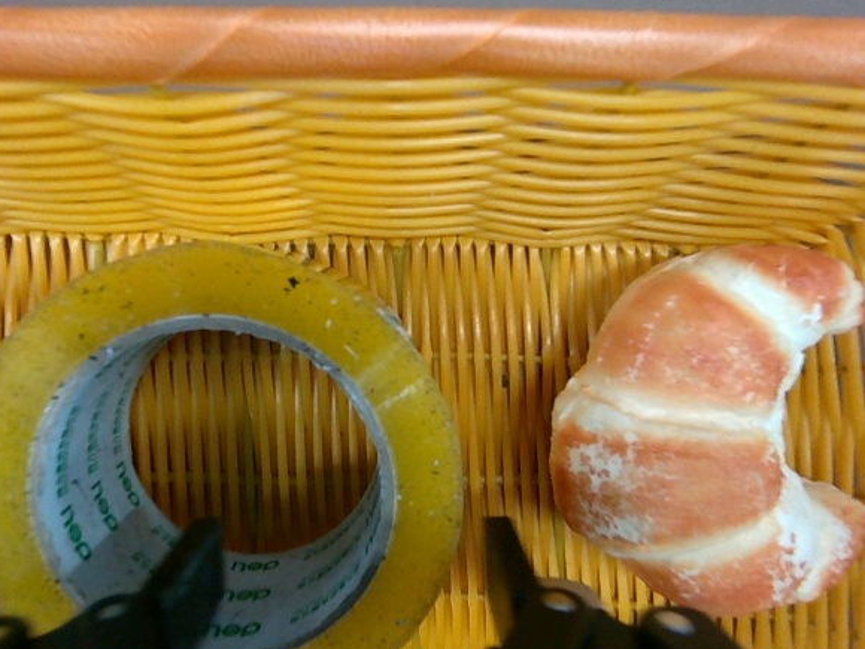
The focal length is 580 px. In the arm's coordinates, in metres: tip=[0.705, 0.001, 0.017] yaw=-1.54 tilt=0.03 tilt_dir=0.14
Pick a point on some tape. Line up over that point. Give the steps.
Tape: at (64, 531)
Going straight down, the gripper lands at: (353, 536)
Error right in the image ≈ -0.067 m
Error up in the image ≈ 0.014 m
Image right, in the arm's axes = (cos(yaw), sin(yaw)) = (cos(-1.54), sin(-1.54)) = (0.031, -1.000)
Image up, in the arm's axes = (-sin(yaw), cos(yaw)) = (1.000, 0.031)
Move = error right × image right + error up × image up = -0.067 × (0.031, -1.000) + 0.014 × (1.000, 0.031) = (0.012, 0.067) m
Target = tip + move = (0.705, 0.001) + (0.012, 0.067) = (0.717, 0.068) m
Distance to move = √(0.012² + 0.067²) = 0.068 m
Lined up before moving (within 0.02 m)? 0.068 ≥ 0.02, so no
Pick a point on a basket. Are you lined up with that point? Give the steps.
Basket: at (492, 166)
Going straight down, the gripper lands at: (353, 536)
Error right in the image ≈ 0.036 m
Error up in the image ≈ 0.098 m
Image right, in the arm's axes = (cos(yaw), sin(yaw)) = (cos(-1.54), sin(-1.54)) = (0.031, -1.000)
Image up, in the arm's axes = (-sin(yaw), cos(yaw)) = (1.000, 0.031)
Move = error right × image right + error up × image up = 0.036 × (0.031, -1.000) + 0.098 × (1.000, 0.031) = (0.099, -0.033) m
Target = tip + move = (0.705, 0.001) + (0.099, -0.033) = (0.804, -0.032) m
Distance to move = √(0.099² + (-0.033)²) = 0.104 m
Lined up (within 0.02 m)? 0.104 ≥ 0.02, so no
